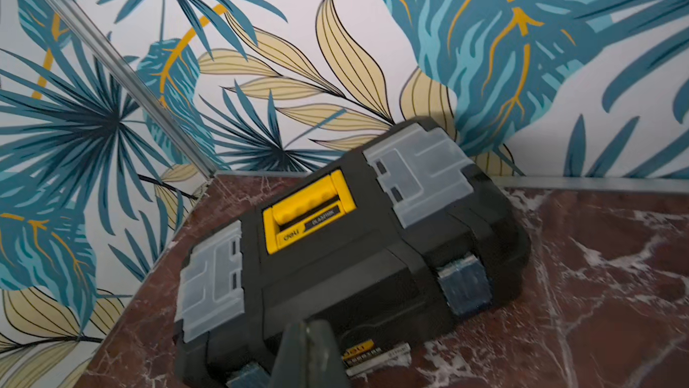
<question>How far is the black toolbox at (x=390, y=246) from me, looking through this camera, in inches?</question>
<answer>13.7</answer>
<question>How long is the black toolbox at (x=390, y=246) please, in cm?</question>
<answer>38.4</answer>
